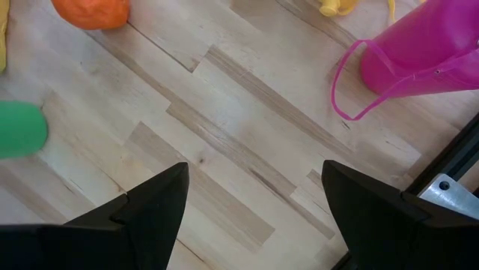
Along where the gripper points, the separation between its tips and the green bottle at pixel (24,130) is 0.18 m.
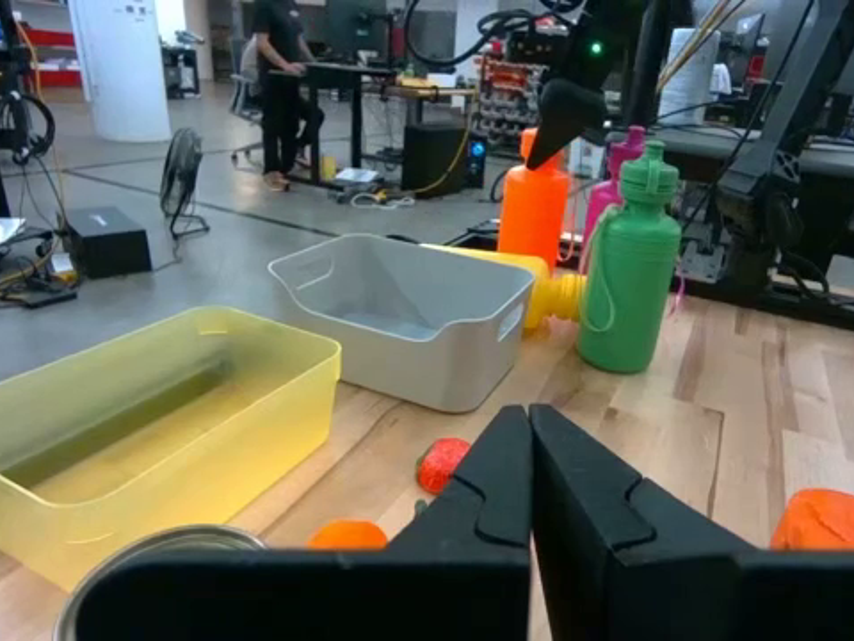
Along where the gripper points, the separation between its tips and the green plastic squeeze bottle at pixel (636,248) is 0.37 m.
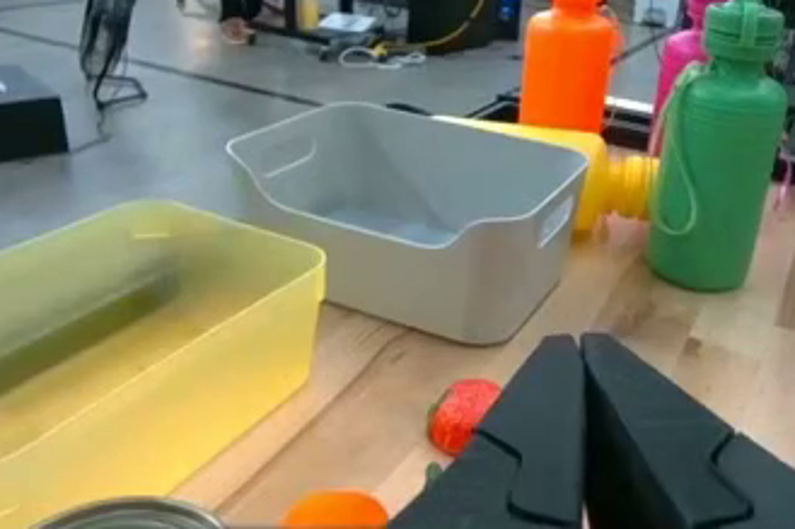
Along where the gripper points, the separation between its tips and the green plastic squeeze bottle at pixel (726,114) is 0.36 m.
